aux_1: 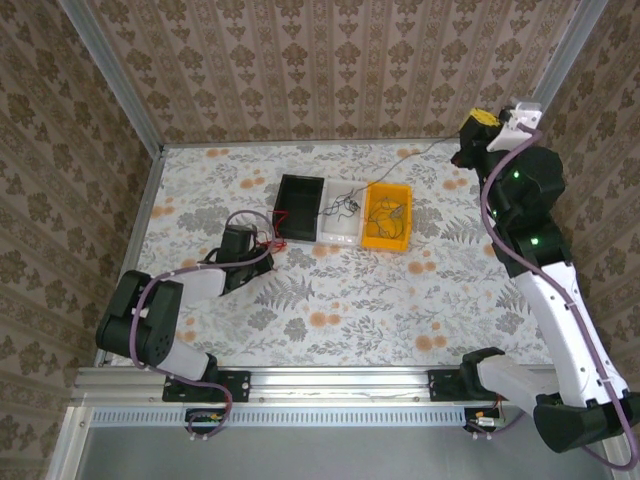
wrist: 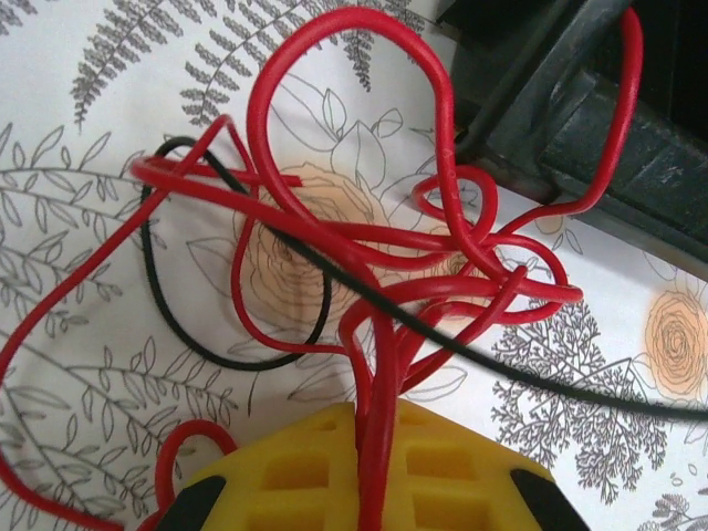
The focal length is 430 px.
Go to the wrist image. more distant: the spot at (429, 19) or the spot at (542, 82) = spot at (429, 19)
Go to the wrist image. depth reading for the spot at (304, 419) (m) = 0.08
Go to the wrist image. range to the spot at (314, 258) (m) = 0.07
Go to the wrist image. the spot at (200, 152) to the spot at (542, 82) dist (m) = 0.07
